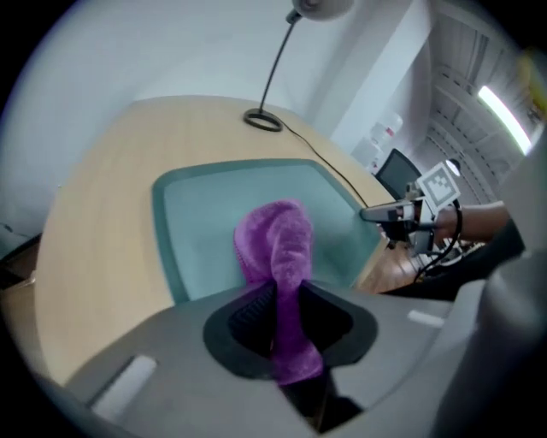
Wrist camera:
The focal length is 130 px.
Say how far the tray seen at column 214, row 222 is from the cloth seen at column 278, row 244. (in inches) 3.0 inches.
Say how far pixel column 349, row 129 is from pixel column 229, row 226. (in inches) 50.1 inches.
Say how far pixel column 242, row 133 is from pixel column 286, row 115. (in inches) 17.9 inches.
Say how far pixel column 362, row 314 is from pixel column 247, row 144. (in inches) 13.0 inches.
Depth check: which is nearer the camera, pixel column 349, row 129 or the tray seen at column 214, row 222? The tray seen at column 214, row 222.
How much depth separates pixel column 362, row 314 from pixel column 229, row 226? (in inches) 3.9 inches.
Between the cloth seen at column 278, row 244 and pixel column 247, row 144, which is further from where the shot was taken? Pixel column 247, row 144.
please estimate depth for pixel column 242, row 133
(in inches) 11.5 inches.
